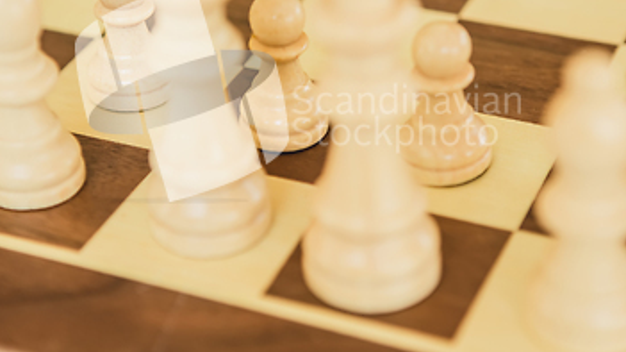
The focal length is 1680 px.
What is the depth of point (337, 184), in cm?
40.2
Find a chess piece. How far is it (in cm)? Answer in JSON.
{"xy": [361, 159], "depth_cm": 39.9}
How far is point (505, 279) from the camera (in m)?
0.418
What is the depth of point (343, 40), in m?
0.377
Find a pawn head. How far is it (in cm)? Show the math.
Location: (443, 50)
Endpoints: (414, 58), (471, 43)
Span in the image = sqrt((471 - 414)^2 + (58 - 43)^2) = 59 px
Actual span: about 1.5 cm
Distance = focal length * actual span / span in the image = 1680 * 1.5 / 59 = 42.7 cm
